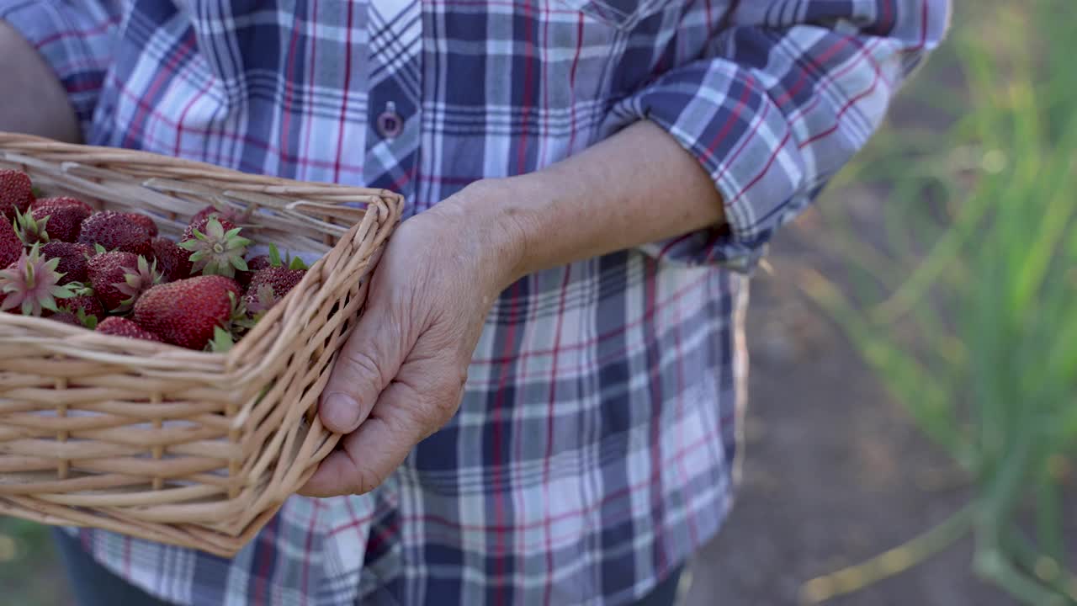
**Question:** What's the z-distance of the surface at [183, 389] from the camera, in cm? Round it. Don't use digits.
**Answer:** fifty-seven centimetres

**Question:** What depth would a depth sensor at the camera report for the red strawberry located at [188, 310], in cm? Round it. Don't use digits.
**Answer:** sixty-two centimetres

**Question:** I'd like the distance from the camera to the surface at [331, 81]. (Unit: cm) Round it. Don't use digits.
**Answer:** seventy-two centimetres

